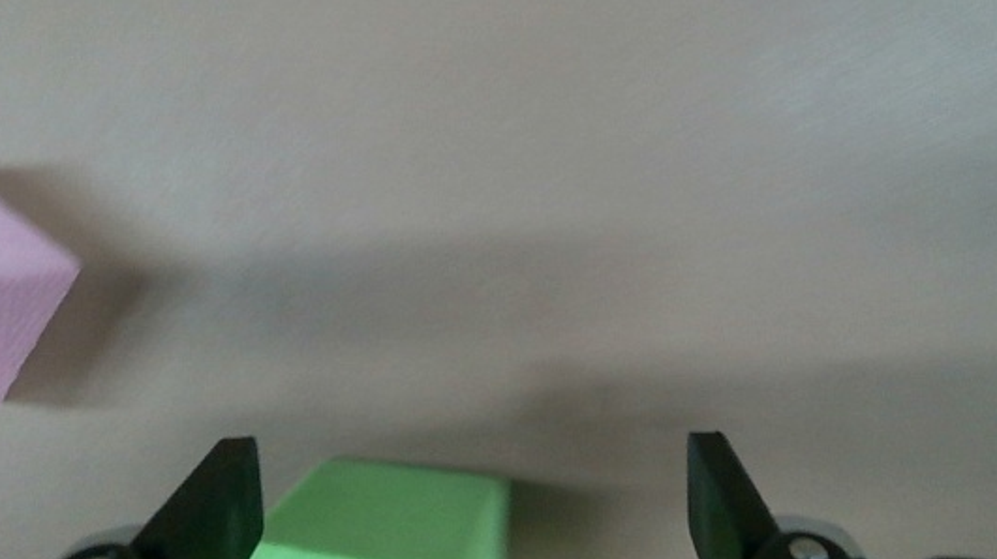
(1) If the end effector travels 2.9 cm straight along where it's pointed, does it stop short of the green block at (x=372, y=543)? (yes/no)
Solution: no
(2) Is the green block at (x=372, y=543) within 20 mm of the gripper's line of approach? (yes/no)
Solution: no
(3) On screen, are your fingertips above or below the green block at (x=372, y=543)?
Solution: above
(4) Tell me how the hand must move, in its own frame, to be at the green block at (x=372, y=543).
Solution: 2.7 cm left; 3.3 cm down; 1.3 cm forward
